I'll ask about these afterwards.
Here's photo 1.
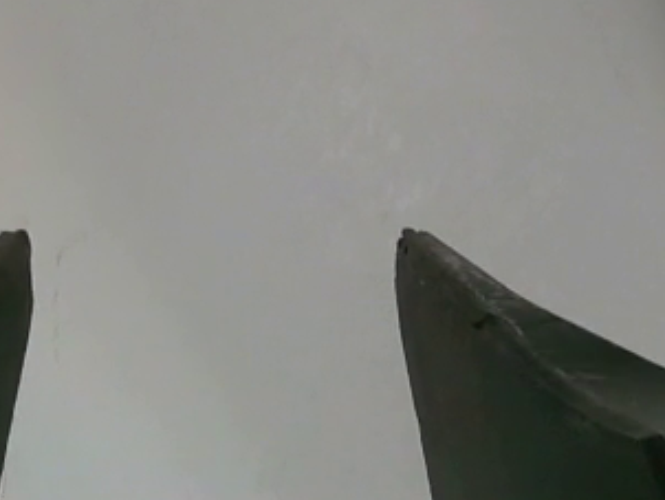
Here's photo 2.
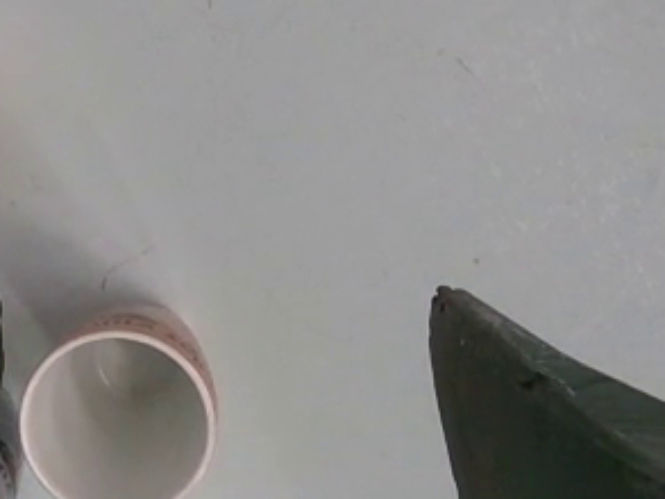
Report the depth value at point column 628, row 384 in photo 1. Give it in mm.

88

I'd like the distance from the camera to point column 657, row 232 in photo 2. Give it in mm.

405

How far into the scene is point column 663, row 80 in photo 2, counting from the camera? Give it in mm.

394

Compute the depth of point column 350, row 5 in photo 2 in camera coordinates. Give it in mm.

373

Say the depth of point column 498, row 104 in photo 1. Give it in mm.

458

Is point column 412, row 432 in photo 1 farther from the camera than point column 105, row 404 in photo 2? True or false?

True.

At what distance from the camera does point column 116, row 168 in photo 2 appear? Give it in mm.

372

